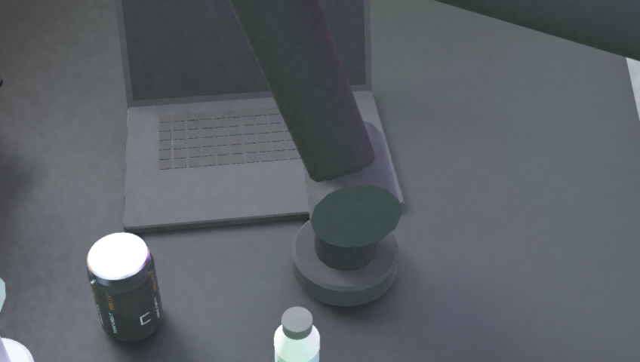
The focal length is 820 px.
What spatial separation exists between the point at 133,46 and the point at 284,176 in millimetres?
287

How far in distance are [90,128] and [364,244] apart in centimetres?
47.7

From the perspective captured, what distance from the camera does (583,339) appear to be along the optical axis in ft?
2.961

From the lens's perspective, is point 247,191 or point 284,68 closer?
point 284,68

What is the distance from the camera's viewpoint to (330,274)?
3.007 feet

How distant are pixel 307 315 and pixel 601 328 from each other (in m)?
0.352

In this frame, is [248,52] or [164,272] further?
[248,52]

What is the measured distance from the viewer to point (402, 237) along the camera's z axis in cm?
100.6

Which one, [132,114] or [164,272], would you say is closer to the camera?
[164,272]

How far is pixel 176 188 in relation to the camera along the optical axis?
1.040 metres

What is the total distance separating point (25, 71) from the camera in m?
1.229

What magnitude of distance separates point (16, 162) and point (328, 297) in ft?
1.554

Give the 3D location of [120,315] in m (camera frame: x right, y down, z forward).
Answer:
(-0.207, 0.140, 0.848)

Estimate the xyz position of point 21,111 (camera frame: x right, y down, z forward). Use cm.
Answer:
(-42.5, -9.9, 116.2)

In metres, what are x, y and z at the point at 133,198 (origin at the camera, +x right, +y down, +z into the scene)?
(-0.234, 0.022, 1.026)

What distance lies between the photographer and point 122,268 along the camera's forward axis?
820mm

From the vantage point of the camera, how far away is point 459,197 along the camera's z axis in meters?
1.057

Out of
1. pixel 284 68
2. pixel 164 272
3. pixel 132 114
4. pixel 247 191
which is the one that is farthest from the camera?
pixel 132 114

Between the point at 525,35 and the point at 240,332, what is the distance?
0.724m

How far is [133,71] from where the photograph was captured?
44.85 inches

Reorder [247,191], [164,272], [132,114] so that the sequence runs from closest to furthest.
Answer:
[164,272]
[247,191]
[132,114]

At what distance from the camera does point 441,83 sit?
1230 mm

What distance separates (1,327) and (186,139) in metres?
0.348
